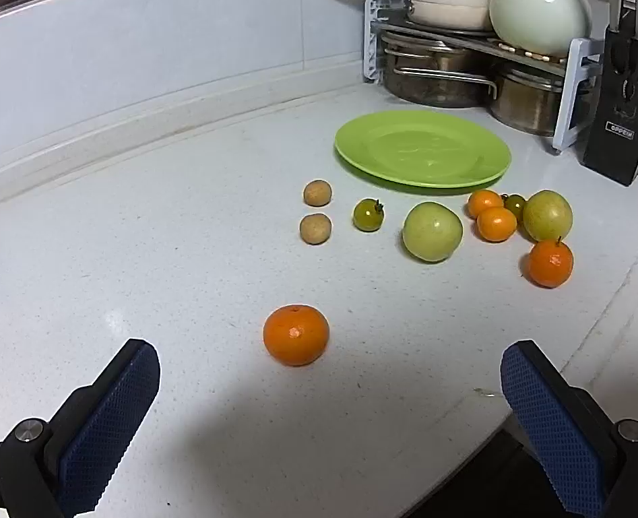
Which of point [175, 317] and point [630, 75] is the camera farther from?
Point [630, 75] is the farther one.
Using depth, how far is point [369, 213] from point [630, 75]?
About 38.1 cm, straight-line.
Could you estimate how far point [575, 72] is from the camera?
41.2 cm from the camera.
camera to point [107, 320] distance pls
Approximately 30.3 cm.
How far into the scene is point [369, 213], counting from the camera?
Close to 37.1 cm.
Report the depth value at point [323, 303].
It's about 31.7 cm away.
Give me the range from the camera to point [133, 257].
About 36.4 cm.
